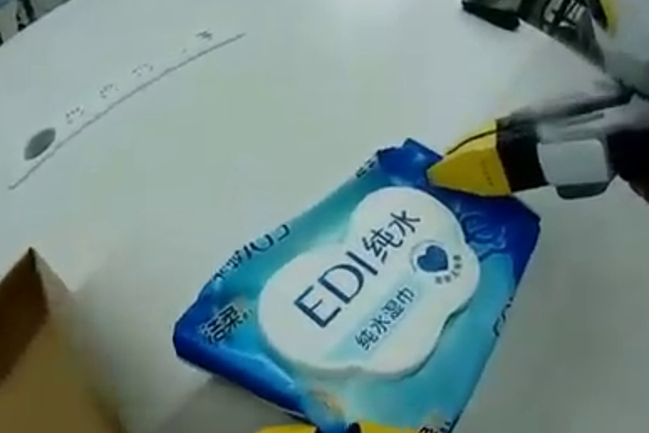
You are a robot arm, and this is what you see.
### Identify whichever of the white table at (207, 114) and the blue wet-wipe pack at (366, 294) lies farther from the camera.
white table

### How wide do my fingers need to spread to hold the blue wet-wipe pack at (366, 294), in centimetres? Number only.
11.6

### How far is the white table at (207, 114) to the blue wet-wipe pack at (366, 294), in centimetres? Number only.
20.7

